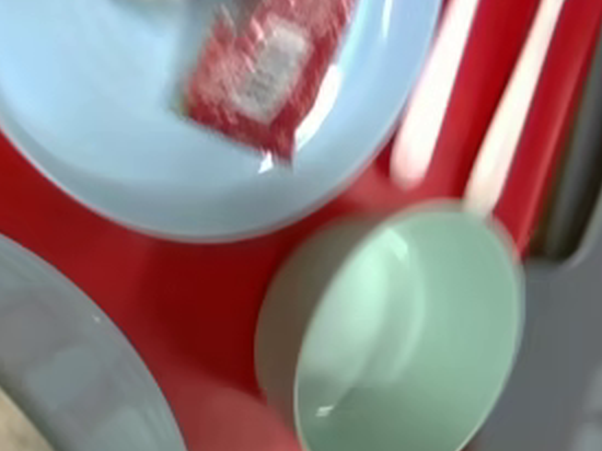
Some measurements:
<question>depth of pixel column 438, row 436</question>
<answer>From the lens, pixel column 438, row 436 is about 0.315 m away.</answer>
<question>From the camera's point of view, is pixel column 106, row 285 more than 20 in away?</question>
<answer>no</answer>
